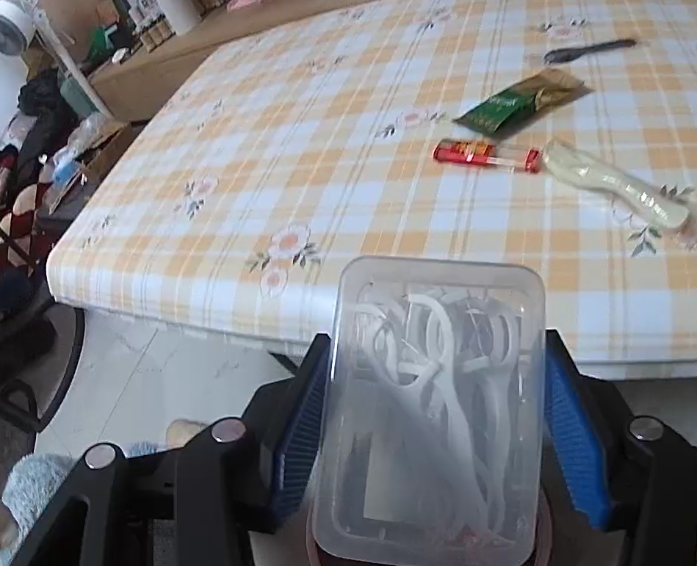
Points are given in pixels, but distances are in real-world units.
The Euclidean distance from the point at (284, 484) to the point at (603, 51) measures 470 millimetres.
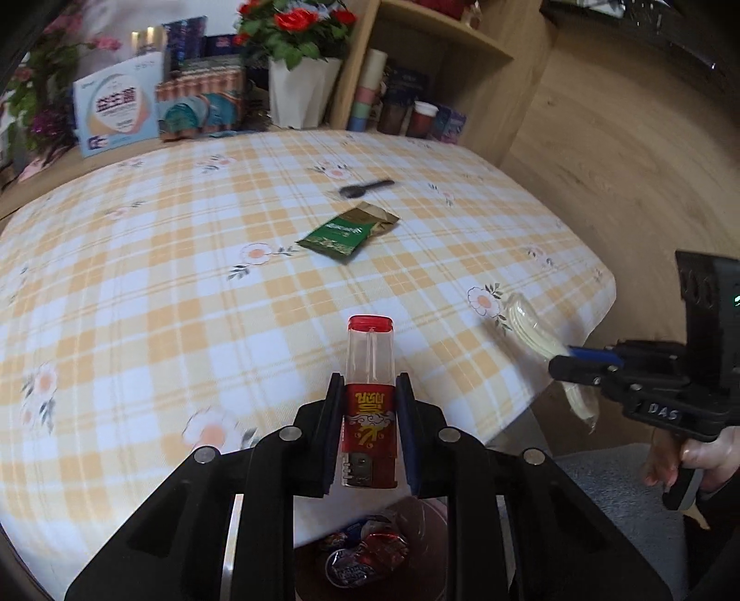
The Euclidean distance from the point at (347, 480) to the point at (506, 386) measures 177 millimetres.
